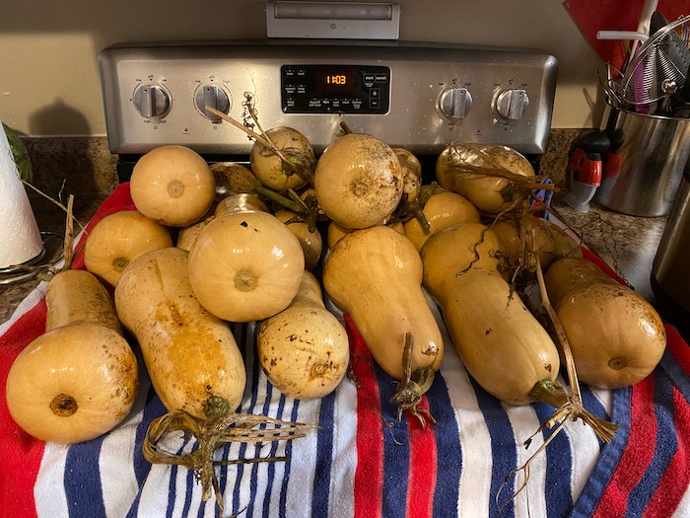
Could you tell me the width of the round squash at (74, 366) (mm)? Answer in JSON.
Answer: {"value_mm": 119}
What distance separates the squash with dried stem at (496, 325) from the camera (mm)? Answer in JSON.
Answer: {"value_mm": 801}
From the camera's point of view, which is nearer: the stove control panel at (327, 95) or the round squash at (74, 366)? Answer in JSON.
Answer: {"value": "round squash"}
